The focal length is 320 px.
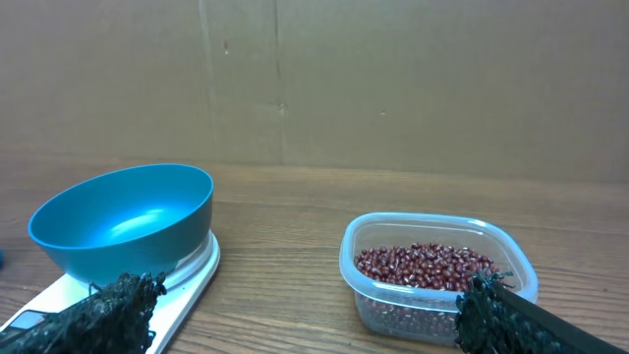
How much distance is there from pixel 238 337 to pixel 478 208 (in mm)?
388

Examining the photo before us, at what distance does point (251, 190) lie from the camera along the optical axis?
55.5 centimetres

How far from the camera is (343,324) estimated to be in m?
0.301

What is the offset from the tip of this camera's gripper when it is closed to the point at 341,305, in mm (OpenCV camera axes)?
(30, 97, 227)

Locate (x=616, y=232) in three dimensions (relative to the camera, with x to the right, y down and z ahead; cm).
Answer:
(40.7, 7.6, 42.2)

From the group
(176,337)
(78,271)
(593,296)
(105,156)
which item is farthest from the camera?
(105,156)

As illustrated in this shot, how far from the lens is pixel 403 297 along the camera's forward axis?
0.796 feet

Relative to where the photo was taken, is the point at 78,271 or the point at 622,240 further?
the point at 622,240

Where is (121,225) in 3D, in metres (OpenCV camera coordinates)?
(-0.229, 0.060, 0.380)

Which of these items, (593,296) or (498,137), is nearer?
(593,296)

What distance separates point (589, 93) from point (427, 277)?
46.1cm

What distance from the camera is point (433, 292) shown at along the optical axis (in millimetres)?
241

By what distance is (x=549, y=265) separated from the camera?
36.6 cm

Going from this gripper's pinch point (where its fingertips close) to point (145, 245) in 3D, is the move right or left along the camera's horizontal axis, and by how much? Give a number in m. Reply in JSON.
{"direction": "left", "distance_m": 0.140}

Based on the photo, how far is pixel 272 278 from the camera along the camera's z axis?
1.180 feet

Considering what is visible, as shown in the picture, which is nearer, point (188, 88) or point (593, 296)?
point (593, 296)

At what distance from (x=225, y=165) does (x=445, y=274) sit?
488 mm

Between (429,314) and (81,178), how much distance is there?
665 mm

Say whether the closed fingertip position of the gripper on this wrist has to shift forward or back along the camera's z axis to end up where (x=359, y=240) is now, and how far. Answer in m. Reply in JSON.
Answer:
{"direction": "forward", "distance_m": 0.237}

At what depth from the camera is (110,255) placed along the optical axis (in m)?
0.257

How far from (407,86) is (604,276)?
37.1 centimetres

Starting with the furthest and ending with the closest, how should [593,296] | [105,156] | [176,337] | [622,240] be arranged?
[105,156] → [622,240] → [593,296] → [176,337]

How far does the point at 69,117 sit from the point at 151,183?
476 millimetres

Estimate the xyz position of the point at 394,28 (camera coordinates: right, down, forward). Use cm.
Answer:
(13.6, -24.2, 52.1)

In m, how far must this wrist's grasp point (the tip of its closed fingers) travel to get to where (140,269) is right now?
0.239

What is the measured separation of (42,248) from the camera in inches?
10.21

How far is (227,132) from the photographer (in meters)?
0.649
